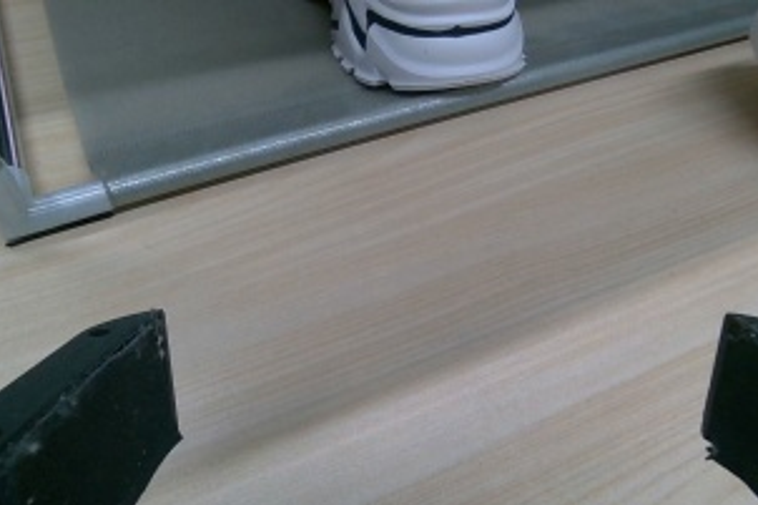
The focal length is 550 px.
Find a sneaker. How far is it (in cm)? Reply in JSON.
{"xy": [412, 43], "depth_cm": 21.7}
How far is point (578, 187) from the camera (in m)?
0.219
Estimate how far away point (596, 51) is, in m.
0.263
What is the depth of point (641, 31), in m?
0.284
